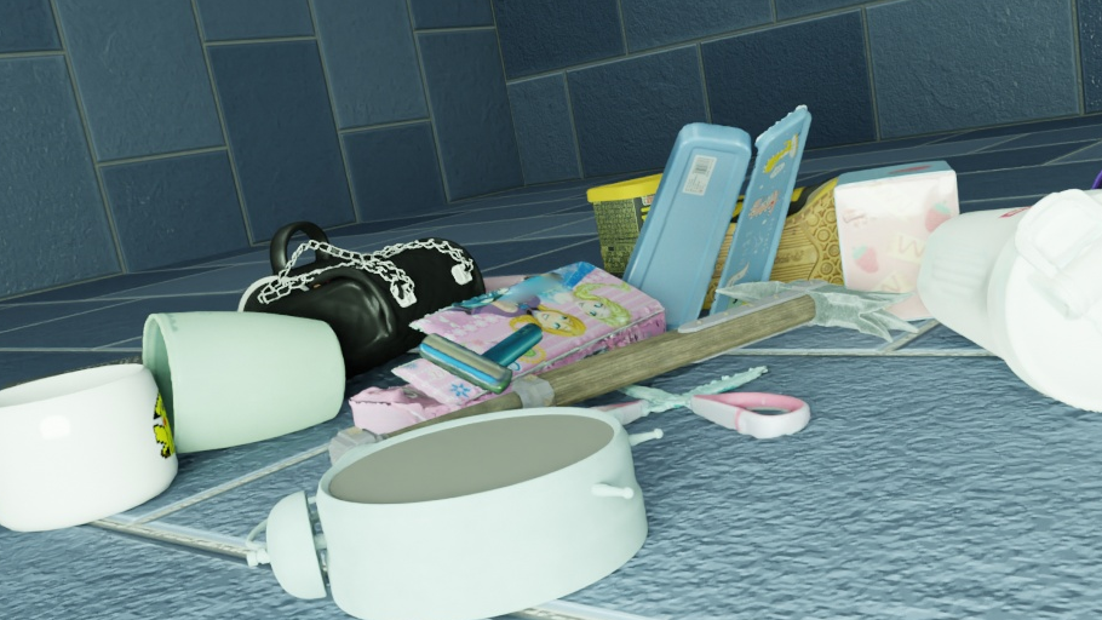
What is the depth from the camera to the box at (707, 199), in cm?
82.9
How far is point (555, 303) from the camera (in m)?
0.644
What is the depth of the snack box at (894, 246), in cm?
75.1
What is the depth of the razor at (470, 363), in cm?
54.8
